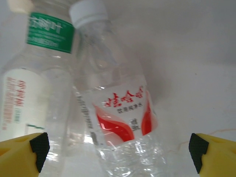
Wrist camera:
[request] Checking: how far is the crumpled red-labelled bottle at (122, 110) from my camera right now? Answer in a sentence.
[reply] It's 108 mm away.
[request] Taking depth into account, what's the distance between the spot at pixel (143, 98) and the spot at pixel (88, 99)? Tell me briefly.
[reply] Close to 43 mm.
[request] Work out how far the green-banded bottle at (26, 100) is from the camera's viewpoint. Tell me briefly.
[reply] About 117 mm from the camera.
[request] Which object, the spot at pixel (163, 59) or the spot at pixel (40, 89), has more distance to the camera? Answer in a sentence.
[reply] It's the spot at pixel (163, 59).
